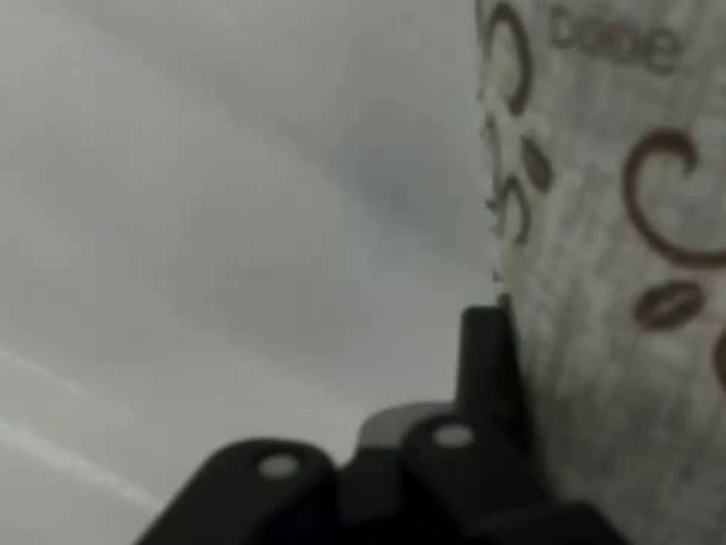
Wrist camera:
* **depth reading for the spot at pixel (550,429):** 14 centimeters
* **distant one of the spot at pixel (338,263), the spot at pixel (678,0):** the spot at pixel (338,263)
* **the spot at pixel (725,313) camera depth:** 12 centimeters
* **3D distance between the spot at pixel (55,8) and the spot at pixel (338,263):** 8 centimeters
* **greater camera distance (the spot at pixel (55,8), the spot at pixel (507,41)):** the spot at pixel (55,8)
